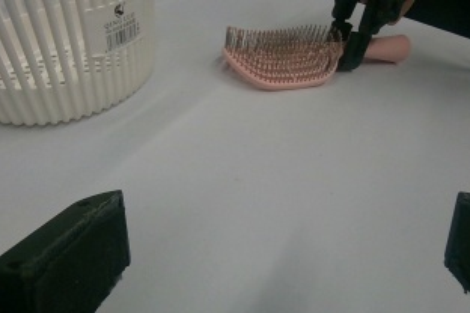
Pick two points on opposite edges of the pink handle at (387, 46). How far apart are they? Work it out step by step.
Real span ~ 2.6 cm
Edges: (387, 36), (387, 60)
Span in the image = 60 - 36 = 24 px
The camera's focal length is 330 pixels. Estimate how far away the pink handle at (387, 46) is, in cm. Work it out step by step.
Distance = focal length * real span / span in the image = 330 * 2.6 / 24 = 35.8 cm
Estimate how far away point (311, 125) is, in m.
0.28
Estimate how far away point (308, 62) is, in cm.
32.4
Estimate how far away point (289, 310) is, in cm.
16.8
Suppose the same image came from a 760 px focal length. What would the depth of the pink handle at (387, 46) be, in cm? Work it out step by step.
Distance = focal length * real span / span in the image = 760 * 2.6 / 24 = 82.3 cm
